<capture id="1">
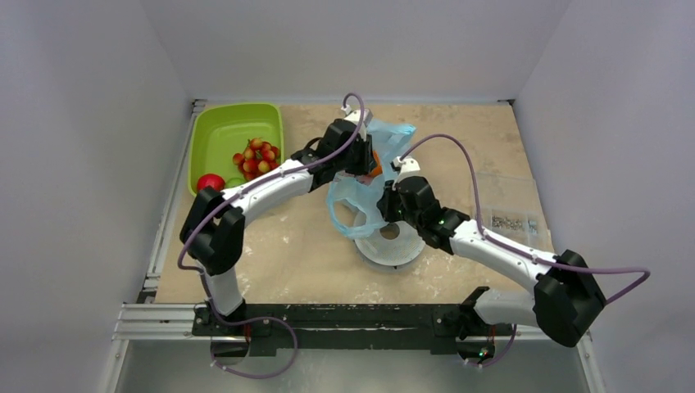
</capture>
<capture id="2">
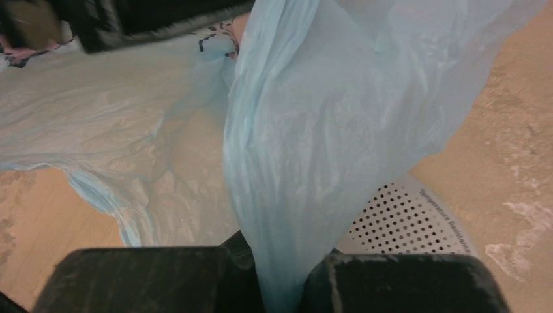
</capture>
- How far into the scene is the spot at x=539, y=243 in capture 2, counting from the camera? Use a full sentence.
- The camera depth at the spot at x=539, y=243 in capture 2 is 8.1 inches.
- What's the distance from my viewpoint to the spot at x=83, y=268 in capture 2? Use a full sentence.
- The range from the camera to the spot at x=83, y=268 in capture 2 is 1.3 inches.
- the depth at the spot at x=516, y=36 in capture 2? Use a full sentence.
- Looking through the camera, the spot at x=516, y=36 in capture 2 is about 9.1 inches away.
